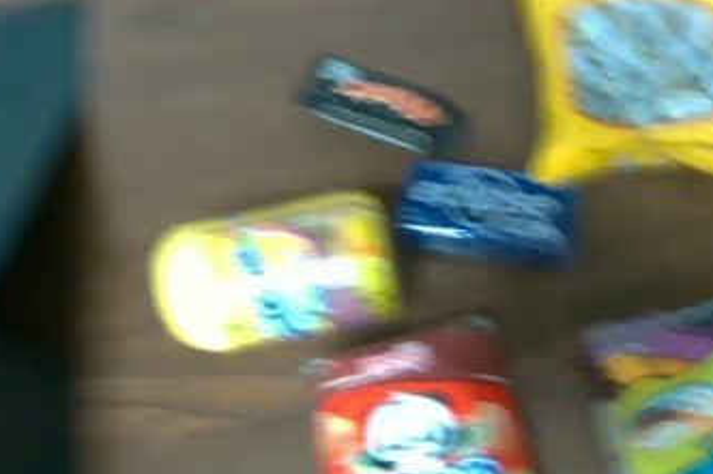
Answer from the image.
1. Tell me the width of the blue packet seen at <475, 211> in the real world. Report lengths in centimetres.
4.0
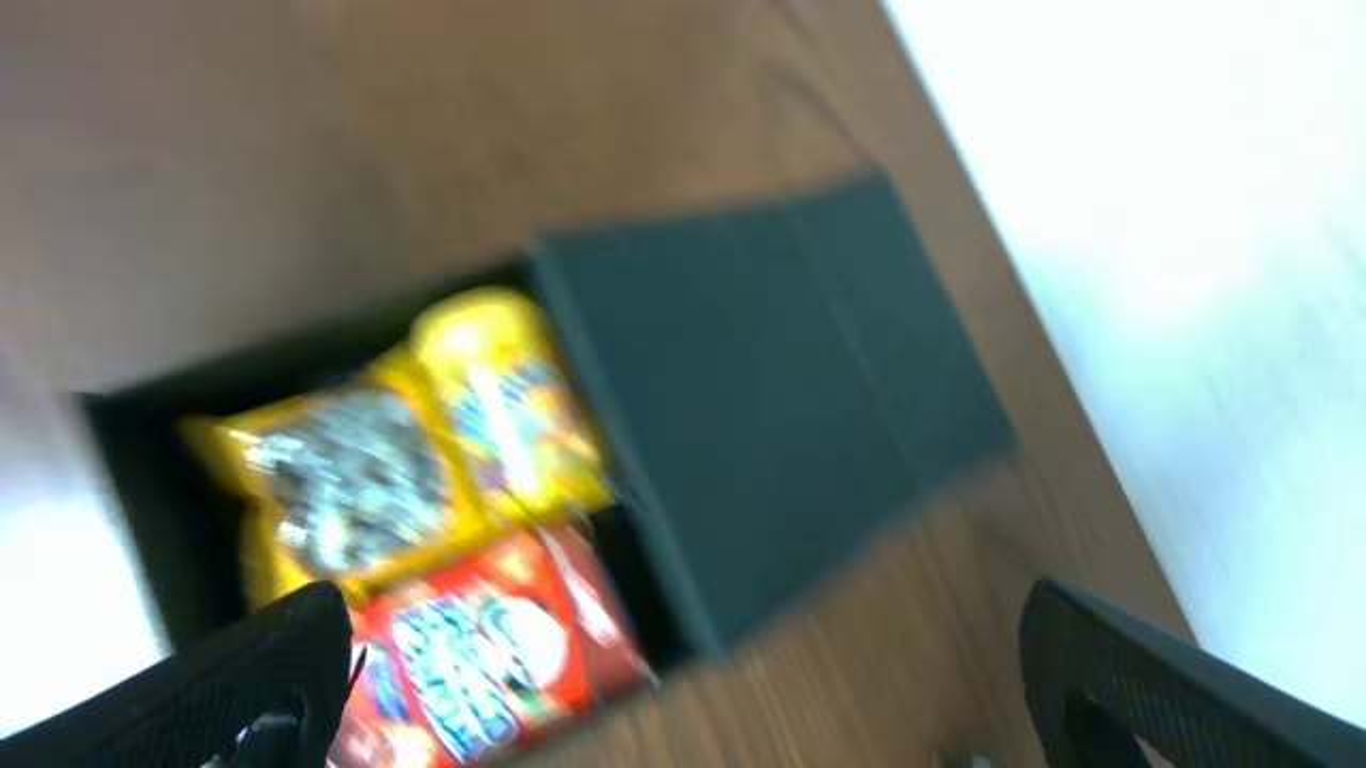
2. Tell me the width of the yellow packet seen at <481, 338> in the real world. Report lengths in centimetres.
5.5
